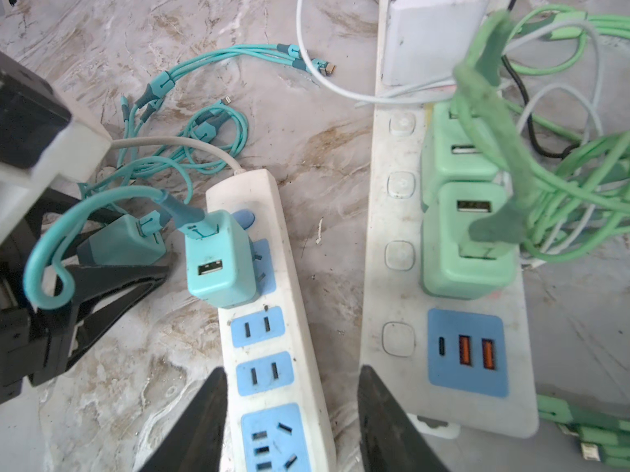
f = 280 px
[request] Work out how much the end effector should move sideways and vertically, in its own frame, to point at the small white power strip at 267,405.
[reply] left by 15 mm / down by 63 mm
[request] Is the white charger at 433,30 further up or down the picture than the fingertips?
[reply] up
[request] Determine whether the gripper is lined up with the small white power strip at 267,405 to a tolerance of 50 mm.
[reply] no
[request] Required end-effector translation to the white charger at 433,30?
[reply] right by 77 mm / up by 109 mm / forward by 120 mm
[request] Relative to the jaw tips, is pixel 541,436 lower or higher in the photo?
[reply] lower
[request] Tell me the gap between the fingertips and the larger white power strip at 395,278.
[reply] 84 mm
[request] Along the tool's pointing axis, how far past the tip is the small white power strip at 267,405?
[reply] 32 mm
